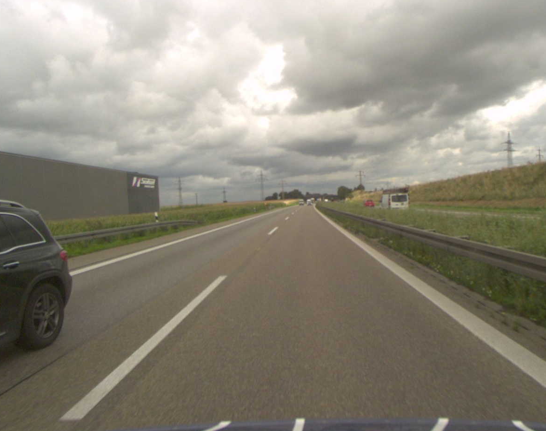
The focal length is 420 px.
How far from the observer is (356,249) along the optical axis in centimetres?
1382

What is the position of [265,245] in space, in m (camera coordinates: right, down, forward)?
(-0.19, 1.15, 16.74)

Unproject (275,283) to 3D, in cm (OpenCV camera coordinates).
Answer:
(9, 139, 880)

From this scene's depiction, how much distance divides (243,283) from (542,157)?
52.2m

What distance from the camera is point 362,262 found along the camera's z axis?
11076 millimetres

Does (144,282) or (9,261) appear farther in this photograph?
(144,282)

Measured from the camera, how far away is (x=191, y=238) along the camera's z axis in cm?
2123

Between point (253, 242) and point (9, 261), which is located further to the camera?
point (253, 242)

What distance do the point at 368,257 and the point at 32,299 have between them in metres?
8.99

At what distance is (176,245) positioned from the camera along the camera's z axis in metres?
17.9

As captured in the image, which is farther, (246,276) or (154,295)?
(246,276)

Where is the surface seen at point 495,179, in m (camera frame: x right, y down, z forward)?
(30.40, -4.91, 55.23)

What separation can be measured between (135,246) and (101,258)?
3923 millimetres

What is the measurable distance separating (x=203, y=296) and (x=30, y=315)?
3461mm

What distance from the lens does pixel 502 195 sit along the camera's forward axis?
4791cm

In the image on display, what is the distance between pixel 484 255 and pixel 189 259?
872 cm

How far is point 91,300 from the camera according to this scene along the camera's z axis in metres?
8.00

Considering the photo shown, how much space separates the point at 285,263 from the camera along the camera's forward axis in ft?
37.8

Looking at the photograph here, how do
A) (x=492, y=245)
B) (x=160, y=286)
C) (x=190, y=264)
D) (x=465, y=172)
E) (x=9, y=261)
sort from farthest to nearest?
1. (x=465, y=172)
2. (x=190, y=264)
3. (x=160, y=286)
4. (x=492, y=245)
5. (x=9, y=261)

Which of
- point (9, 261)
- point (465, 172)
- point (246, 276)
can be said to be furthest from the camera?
point (465, 172)

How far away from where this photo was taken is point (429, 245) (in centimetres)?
934

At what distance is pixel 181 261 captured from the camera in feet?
42.3

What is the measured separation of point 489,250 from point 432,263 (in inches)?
63.1
